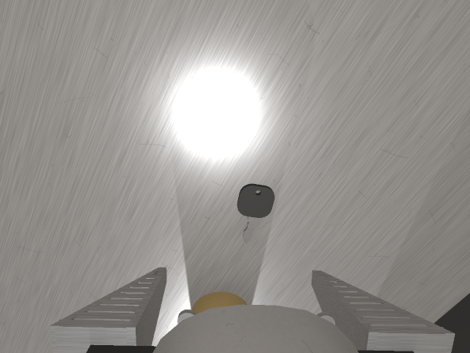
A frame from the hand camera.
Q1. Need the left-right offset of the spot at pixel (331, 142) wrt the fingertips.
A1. 68 millimetres to the right

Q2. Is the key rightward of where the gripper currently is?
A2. yep

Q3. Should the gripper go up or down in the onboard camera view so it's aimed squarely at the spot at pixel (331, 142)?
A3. up

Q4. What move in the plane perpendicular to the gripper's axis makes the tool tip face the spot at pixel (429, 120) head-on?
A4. 131 millimetres to the right and 66 millimetres up

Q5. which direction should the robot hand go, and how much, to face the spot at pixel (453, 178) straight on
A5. 161 millimetres to the right and 24 millimetres up

